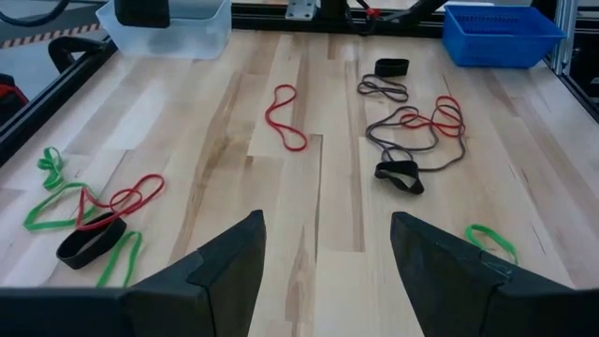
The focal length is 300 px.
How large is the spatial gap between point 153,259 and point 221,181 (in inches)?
3.97

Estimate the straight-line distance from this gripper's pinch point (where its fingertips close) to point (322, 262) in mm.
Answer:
172

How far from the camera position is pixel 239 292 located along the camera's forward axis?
0.076 meters

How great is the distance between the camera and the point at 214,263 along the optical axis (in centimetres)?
6.8

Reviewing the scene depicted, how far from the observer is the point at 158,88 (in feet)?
1.444

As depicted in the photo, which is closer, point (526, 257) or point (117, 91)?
point (526, 257)

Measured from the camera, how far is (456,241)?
0.263ft

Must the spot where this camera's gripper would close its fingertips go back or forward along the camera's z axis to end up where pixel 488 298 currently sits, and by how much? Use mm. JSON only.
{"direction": "back", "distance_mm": 50}

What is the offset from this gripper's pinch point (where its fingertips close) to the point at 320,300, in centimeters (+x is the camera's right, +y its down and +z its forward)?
(0.5, 8.7, 13.8)

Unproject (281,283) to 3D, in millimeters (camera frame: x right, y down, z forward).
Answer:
(-18, 95, 257)

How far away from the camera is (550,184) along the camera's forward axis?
0.328m

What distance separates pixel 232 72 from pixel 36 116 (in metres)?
0.258

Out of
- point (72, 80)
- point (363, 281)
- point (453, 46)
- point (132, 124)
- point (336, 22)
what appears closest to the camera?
point (363, 281)

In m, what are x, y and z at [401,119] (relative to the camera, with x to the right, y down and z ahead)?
(0.129, -0.068, 0.396)

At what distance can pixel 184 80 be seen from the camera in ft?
1.494

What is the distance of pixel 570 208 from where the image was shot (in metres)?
0.308

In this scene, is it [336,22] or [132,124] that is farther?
[336,22]

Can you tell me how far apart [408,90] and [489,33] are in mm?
234

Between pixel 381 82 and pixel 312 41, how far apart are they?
0.163m

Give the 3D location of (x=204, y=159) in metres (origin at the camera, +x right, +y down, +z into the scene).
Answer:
(-0.112, -0.013, 0.349)

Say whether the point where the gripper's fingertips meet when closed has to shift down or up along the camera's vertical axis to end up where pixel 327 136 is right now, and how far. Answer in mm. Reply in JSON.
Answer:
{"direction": "up", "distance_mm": 63}

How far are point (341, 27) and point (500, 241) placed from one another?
0.441 m

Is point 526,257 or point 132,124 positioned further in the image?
point 132,124

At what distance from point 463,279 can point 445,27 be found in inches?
22.32

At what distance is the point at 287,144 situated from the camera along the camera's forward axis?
0.367 m

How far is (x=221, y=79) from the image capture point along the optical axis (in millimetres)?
456

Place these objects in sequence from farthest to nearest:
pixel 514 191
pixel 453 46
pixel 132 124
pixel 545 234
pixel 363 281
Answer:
pixel 453 46, pixel 132 124, pixel 514 191, pixel 545 234, pixel 363 281
